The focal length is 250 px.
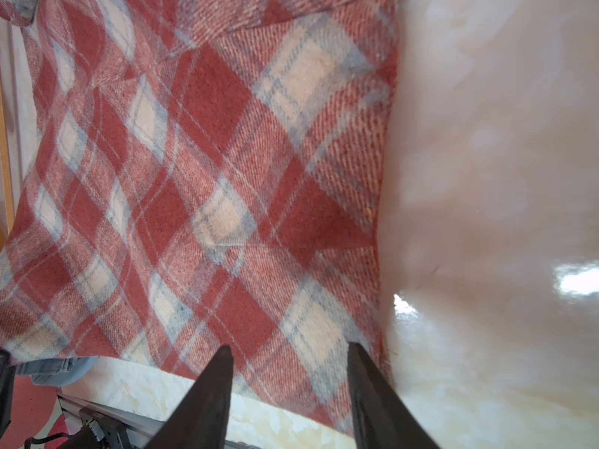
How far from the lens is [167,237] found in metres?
0.173

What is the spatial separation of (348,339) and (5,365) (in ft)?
1.205

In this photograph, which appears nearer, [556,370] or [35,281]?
[556,370]

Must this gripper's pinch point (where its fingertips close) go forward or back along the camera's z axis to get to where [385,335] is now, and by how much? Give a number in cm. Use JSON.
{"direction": "forward", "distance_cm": 3.1}

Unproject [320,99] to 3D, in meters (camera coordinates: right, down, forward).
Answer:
(0.008, -0.049, 0.105)

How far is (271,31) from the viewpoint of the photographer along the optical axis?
0.109 metres

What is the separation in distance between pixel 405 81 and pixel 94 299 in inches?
12.55

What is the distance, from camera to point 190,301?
171 millimetres

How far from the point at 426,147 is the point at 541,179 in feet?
0.120

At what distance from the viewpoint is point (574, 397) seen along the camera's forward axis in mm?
96

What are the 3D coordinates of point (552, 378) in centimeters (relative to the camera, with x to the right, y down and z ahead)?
(9.1, 5.2, 9.8)

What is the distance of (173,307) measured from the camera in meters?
0.181

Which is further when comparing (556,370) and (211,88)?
(211,88)

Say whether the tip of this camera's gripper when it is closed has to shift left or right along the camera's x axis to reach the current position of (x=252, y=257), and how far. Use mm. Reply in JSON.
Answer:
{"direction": "left", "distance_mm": 21}

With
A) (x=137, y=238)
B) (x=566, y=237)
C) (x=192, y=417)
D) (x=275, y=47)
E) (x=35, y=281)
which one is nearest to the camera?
(x=192, y=417)

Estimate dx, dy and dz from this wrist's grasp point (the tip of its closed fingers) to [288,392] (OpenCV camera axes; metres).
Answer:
(-0.001, 0.038, 0.044)

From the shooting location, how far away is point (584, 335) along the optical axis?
91 mm

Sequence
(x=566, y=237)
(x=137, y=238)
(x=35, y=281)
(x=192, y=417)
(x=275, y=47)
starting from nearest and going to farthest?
(x=192, y=417), (x=566, y=237), (x=275, y=47), (x=137, y=238), (x=35, y=281)

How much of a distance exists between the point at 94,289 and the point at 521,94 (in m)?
0.342

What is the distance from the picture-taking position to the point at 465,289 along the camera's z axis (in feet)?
0.347

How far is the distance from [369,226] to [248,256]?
0.068 m

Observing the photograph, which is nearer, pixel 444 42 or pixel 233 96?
pixel 444 42

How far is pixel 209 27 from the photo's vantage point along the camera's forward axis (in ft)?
0.395

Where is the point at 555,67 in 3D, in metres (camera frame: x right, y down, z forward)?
(0.079, -0.045, 0.081)

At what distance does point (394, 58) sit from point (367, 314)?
9.6 cm

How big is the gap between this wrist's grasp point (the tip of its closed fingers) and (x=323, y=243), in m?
0.047

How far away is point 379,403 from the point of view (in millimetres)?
69
